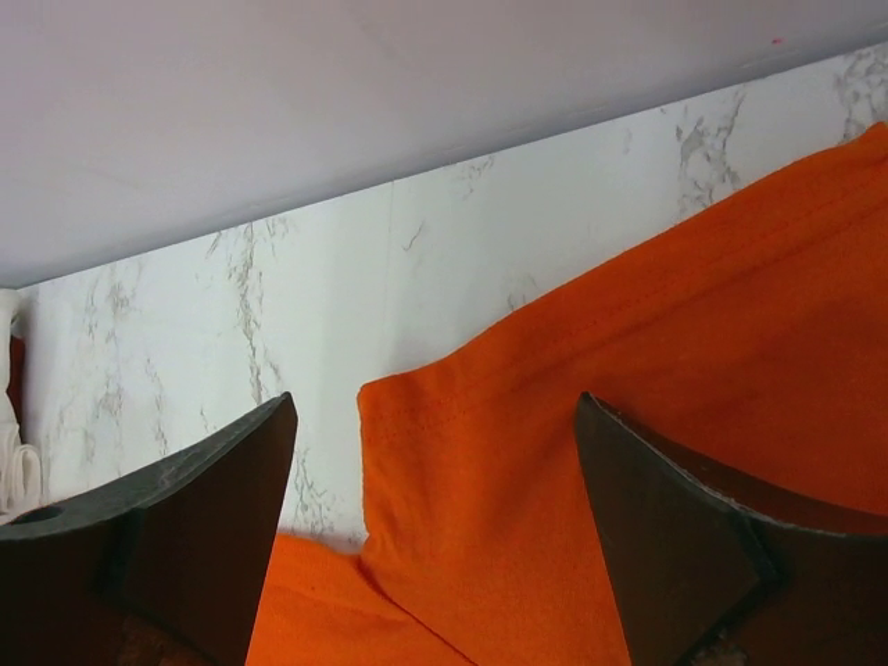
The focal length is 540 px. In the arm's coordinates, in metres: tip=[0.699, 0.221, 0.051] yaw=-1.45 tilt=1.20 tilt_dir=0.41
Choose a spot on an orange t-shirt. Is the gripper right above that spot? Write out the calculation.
Orange t-shirt: at (736, 332)
Going straight down, the gripper lands at: (482, 416)
Error right in the picture ≈ 0.072 m
Error up in the picture ≈ 0.015 m
Picture right, in the arm's axes = (cos(yaw), sin(yaw)) = (cos(-1.45), sin(-1.45)) = (0.121, -0.993)
Picture up, in the arm's axes = (-sin(yaw), cos(yaw)) = (0.993, 0.121)
Move = error right × picture right + error up × picture up = 0.072 × (0.121, -0.993) + 0.015 × (0.993, 0.121) = (0.024, -0.070) m
New position = tip + move = (0.699, 0.221) + (0.024, -0.070) = (0.723, 0.151) m
Length of the move = √(0.024² + (-0.070)²) = 0.074 m
Lined up (within 0.02 m)? 0.074 ≥ 0.02, so no
